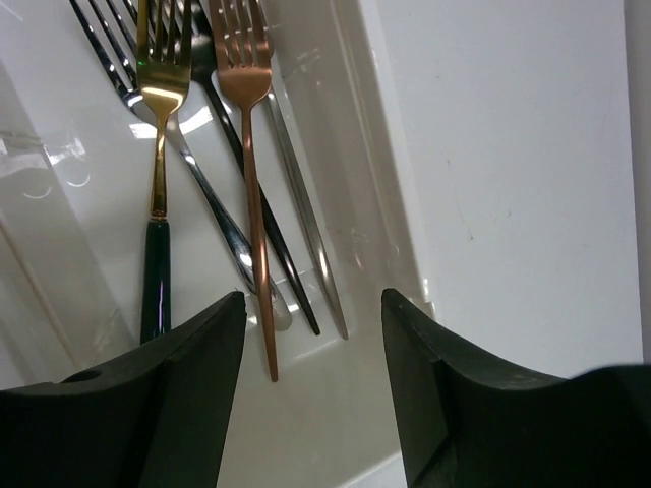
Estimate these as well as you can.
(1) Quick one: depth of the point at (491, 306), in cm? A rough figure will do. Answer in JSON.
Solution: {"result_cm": 30}
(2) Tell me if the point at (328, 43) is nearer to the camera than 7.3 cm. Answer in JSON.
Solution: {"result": false}
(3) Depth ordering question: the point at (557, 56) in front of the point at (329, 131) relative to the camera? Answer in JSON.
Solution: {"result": false}
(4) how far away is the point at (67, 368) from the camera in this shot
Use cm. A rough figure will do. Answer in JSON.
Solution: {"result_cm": 14}
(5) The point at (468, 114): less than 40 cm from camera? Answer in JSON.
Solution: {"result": true}
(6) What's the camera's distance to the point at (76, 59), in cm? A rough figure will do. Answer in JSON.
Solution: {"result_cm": 18}
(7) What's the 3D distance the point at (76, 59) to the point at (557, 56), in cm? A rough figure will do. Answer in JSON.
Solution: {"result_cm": 30}
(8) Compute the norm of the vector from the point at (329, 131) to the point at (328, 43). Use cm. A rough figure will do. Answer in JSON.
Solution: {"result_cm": 4}
